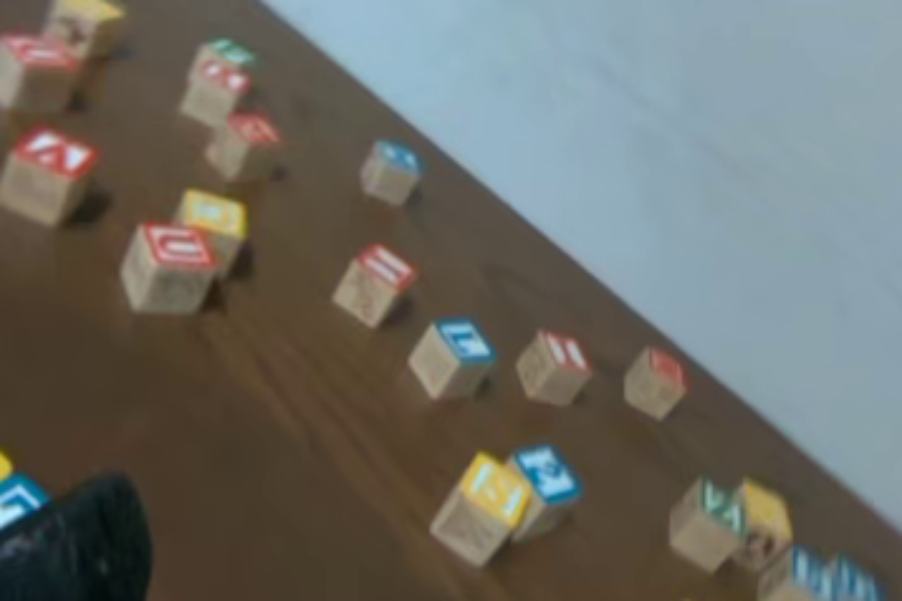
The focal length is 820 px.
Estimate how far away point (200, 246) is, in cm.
38.6
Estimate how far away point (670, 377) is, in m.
0.534
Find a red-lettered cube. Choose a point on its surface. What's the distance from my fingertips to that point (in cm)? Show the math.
Where the fingertips would meet: at (541, 530), depth ≈ 9.5 cm
Red-lettered cube: at (31, 82), depth ≈ 43.1 cm
Ahead = object depth − fingertip depth = 43.1 − 9.5 = 33.6 cm
Right of the fingertips ≈ -27.1 cm
Down from the fingertips ≈ -11.3 cm
Distance = √(ahead² + right² + down²) = √(33.6² + (-27.1)² + (-11.3)²) = 44.6 cm
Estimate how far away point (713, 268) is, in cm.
62.4
